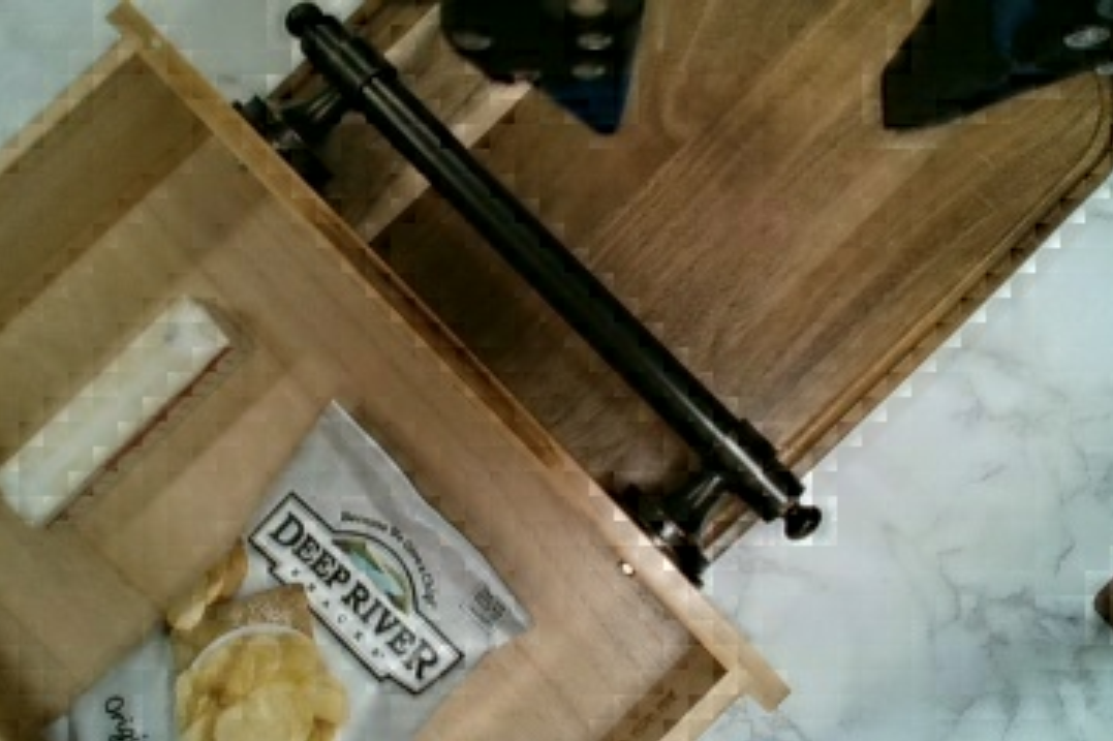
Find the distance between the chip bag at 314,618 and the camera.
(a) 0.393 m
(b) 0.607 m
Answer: (a)
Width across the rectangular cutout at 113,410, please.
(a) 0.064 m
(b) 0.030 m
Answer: (b)
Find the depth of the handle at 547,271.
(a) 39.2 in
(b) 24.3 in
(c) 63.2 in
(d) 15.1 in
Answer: (d)
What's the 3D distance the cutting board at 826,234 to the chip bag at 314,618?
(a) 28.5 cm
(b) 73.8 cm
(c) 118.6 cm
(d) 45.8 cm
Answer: (a)
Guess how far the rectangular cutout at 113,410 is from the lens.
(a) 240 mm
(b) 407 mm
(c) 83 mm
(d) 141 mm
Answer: (b)
